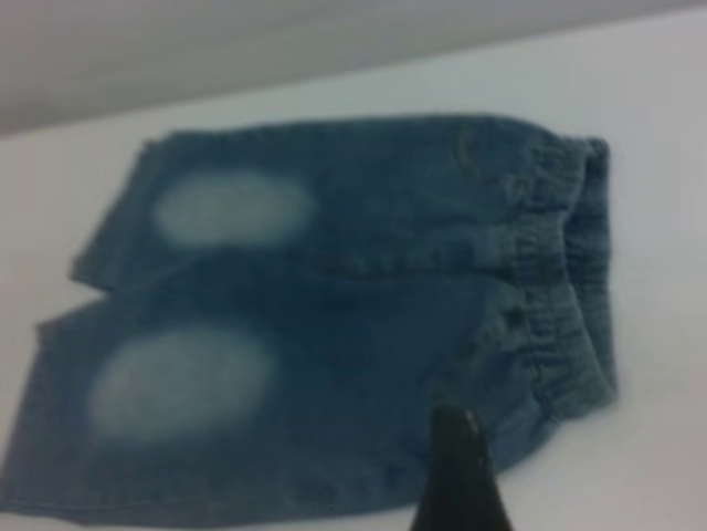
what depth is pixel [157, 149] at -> 754 mm
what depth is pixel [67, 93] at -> 903 mm
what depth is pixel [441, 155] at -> 607 mm
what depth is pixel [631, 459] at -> 414 mm
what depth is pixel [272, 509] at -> 474 mm
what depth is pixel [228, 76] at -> 828 mm
